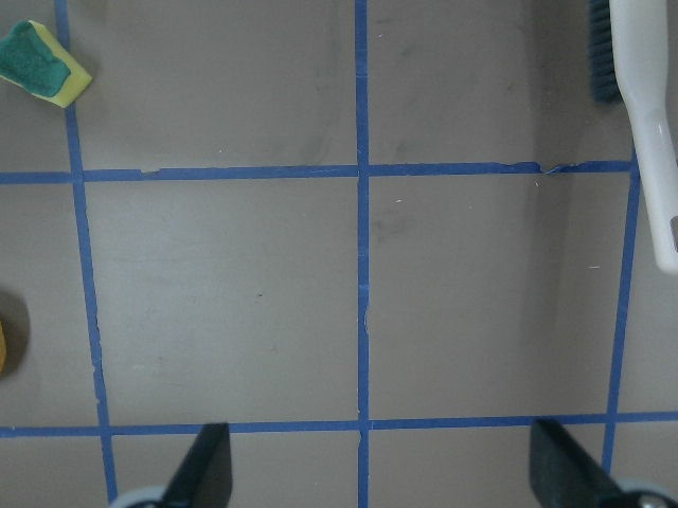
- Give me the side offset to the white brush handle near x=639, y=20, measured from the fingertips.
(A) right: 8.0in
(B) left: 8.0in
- A
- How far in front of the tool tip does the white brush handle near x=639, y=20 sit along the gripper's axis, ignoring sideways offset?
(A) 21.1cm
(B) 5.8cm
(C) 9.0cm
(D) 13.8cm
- A
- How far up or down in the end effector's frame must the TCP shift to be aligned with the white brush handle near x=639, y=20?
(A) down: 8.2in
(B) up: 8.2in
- B
